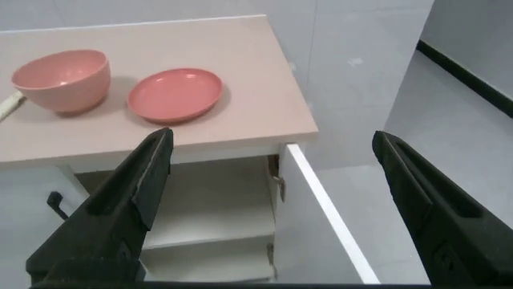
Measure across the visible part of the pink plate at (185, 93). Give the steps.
Actual size ~ 16.1 cm
Edge pixels: (128, 100), (221, 90)
Size in pixels = sqrt((221 - 128)**2 + (100 - 90)**2) = 94 px
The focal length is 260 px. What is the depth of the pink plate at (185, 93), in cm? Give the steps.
Distance = focal length * actual size / size in pixels = 260 * 16.1 / 94 = 44.5 cm
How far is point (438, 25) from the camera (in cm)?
197.4
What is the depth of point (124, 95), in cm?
48.5
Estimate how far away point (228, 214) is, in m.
0.717
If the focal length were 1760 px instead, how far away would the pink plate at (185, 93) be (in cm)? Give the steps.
Distance = focal length * actual size / size in pixels = 1760 * 16.1 / 94 = 301.4 cm
